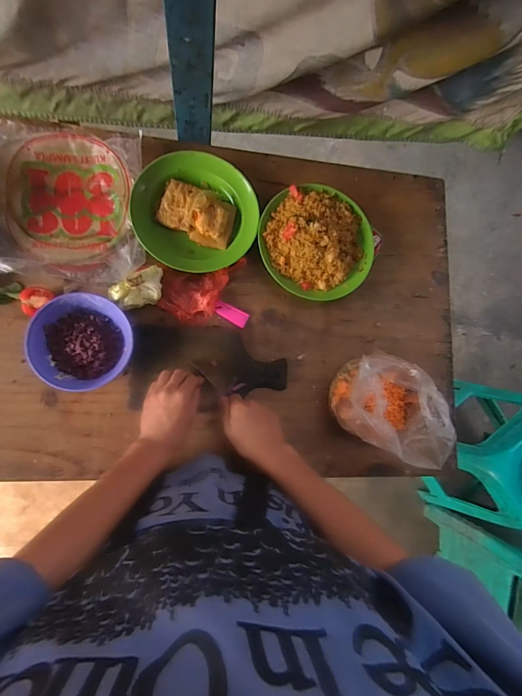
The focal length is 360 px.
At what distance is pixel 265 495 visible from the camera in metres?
0.450

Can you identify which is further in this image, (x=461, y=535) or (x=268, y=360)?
(x=461, y=535)

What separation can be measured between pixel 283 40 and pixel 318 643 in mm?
905

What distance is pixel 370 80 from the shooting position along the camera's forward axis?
766mm

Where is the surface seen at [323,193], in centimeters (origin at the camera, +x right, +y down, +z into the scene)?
(12.1, -29.6, 69.6)

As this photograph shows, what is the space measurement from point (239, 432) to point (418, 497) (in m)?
1.427

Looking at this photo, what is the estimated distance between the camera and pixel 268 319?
66.8cm

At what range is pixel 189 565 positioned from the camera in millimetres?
252

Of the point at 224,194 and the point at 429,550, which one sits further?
the point at 429,550

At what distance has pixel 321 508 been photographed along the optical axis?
1.509ft

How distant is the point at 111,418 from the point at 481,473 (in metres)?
1.139

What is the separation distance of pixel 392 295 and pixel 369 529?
18.31 inches

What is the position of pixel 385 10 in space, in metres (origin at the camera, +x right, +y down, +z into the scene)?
(0.214, -0.578, 0.620)

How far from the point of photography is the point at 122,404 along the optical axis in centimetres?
59.4

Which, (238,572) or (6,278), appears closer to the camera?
(238,572)

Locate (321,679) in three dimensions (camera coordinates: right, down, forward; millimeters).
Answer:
(31, 169, 185)

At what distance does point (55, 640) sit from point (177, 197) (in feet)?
2.033

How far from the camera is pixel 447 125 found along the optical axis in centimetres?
94.0

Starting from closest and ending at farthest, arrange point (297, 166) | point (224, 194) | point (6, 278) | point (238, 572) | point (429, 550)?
1. point (238, 572)
2. point (6, 278)
3. point (224, 194)
4. point (297, 166)
5. point (429, 550)

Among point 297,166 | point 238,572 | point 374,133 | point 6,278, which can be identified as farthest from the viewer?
point 374,133

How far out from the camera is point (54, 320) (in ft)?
1.872

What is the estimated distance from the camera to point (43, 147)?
0.624 m

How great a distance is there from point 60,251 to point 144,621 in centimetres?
57.2
